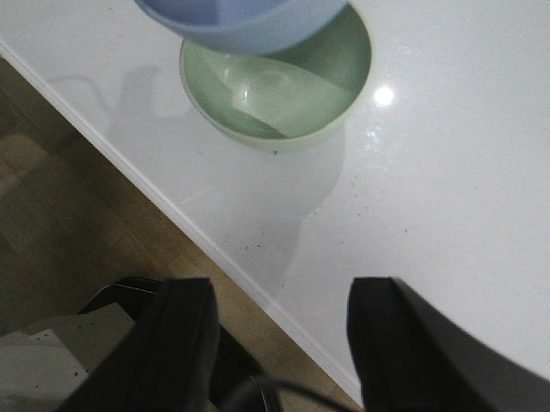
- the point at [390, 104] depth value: 35 centimetres
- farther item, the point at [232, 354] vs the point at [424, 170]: the point at [232, 354]
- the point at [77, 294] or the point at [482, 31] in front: the point at [482, 31]
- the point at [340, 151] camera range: 33 centimetres
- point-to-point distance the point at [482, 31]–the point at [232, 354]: 91 centimetres
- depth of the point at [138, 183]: 34 centimetres
